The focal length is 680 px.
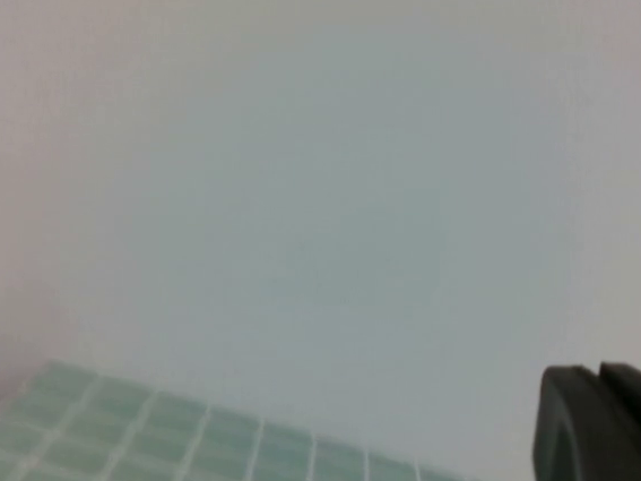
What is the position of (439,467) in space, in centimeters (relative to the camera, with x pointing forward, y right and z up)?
(63.4, 11.0, -21.1)

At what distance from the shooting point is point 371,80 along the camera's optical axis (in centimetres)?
52.0

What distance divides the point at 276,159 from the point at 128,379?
0.247 metres

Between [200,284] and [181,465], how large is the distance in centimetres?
14.6

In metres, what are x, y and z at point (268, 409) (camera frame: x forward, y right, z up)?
(0.618, -0.047, -0.153)

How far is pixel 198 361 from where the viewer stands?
606 millimetres

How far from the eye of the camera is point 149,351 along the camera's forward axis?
605 mm

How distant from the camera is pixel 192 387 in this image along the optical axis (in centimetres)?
61.4

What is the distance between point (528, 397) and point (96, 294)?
1.262ft

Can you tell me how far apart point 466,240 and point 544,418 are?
454 mm

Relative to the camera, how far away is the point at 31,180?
558 millimetres

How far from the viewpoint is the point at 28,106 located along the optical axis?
21.29 inches

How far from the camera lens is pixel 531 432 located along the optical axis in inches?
24.06

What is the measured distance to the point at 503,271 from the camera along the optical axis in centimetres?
56.3

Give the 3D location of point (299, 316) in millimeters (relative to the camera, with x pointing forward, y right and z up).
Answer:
(588, -19, -66)

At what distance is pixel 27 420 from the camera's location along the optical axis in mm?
539

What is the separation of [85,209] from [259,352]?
7.45 inches

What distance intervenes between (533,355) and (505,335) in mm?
30
